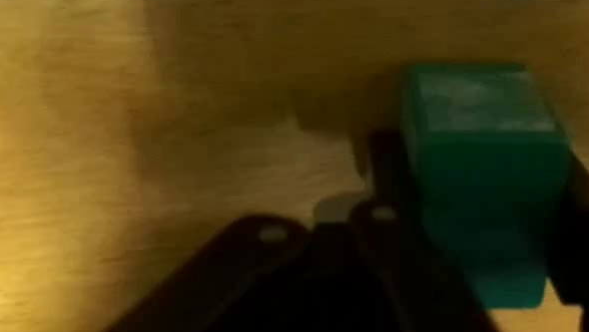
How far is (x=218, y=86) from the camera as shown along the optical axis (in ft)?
0.523

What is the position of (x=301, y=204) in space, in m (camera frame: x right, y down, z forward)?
(0.002, 0.009, 0.174)

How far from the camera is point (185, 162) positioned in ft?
0.552

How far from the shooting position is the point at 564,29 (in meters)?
0.155

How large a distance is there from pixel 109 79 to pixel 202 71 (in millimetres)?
20

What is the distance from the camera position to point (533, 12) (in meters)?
0.153

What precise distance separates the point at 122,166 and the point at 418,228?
7.5 cm

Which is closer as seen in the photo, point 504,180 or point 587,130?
point 504,180

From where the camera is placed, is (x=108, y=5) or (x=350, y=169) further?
(x=350, y=169)

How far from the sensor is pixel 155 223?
0.577 feet

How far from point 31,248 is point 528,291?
0.114 meters

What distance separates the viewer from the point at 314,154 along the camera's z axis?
16.8 centimetres

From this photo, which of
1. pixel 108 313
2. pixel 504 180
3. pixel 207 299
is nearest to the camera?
pixel 207 299

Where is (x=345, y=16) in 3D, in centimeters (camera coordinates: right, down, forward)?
(1.1, -3.1, 15.3)

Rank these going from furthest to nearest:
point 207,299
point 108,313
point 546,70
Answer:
point 108,313 → point 546,70 → point 207,299

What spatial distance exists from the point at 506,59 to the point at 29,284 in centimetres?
12.4

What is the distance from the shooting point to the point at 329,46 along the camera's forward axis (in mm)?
156

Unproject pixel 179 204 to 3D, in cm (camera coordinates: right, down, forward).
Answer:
(-2.7, 0.9, 17.3)

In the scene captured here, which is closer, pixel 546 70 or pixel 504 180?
pixel 504 180

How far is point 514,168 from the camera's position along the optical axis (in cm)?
13.9

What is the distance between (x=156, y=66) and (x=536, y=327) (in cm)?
12.2

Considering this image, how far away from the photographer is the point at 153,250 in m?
0.180

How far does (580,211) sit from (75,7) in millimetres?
107
